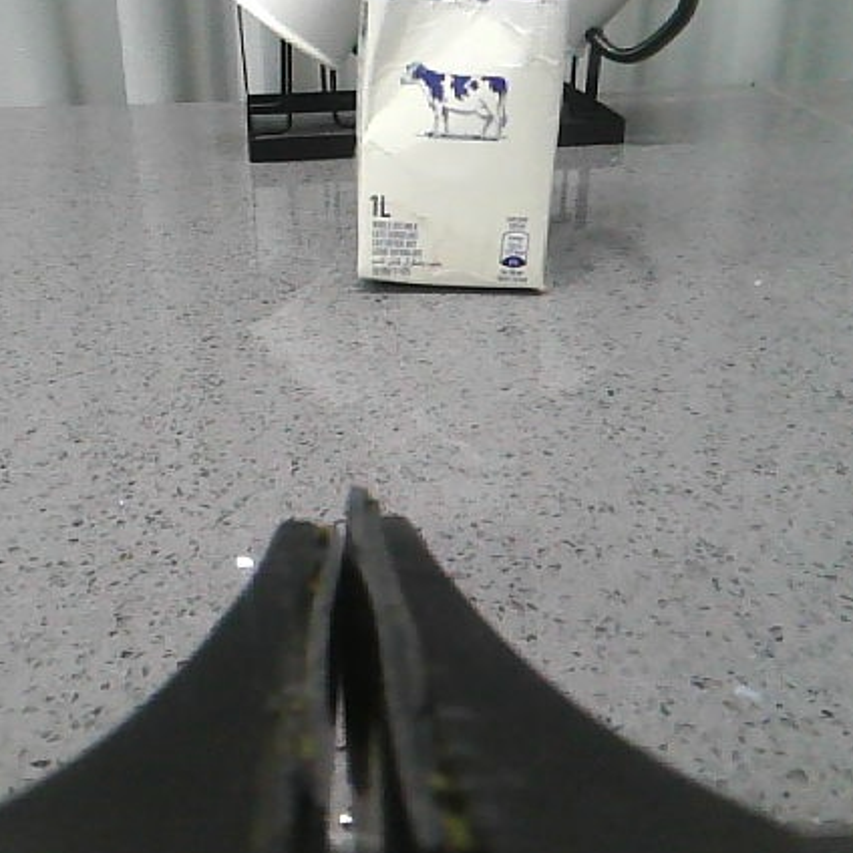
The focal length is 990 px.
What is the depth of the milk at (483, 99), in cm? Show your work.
True size ≈ 7.1 cm
Edge pixels: (358, 90), (557, 105)
Size in the image = √((557 − 358)² + (105 − 90)²) = 200 px
Depth = focal length × true size / size in the image = 990 × 7.1 / 200 = 35.1 cm
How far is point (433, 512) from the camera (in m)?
0.260
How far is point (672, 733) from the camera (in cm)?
19.3
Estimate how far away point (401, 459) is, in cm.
28.4
